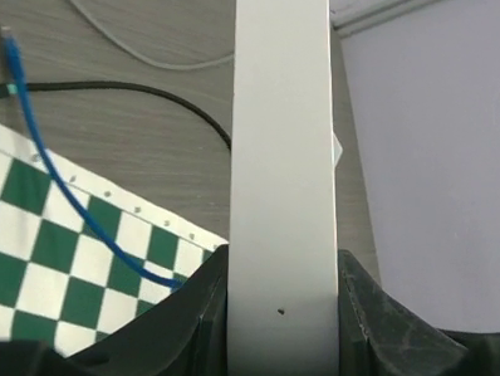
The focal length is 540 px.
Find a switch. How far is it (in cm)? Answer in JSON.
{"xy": [283, 137], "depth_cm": 12.0}
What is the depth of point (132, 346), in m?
0.08
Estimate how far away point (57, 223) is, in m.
0.44
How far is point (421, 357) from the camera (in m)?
0.07
